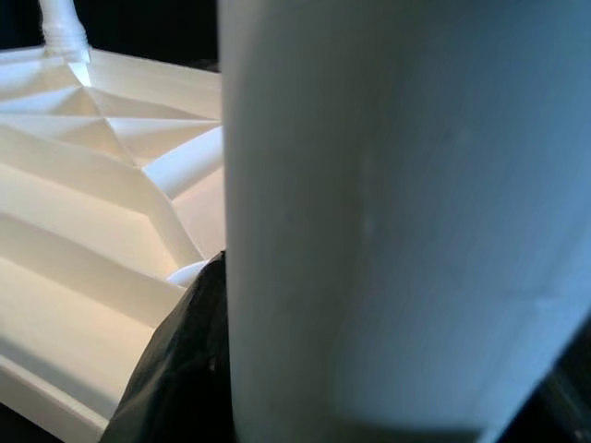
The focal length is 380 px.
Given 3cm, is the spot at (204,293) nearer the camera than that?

No

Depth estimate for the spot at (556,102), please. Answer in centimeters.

4.1cm

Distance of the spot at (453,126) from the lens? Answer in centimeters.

4.2cm

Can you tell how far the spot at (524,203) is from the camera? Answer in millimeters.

45mm

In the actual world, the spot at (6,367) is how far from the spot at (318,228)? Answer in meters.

0.121m

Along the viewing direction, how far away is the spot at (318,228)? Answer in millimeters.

48mm

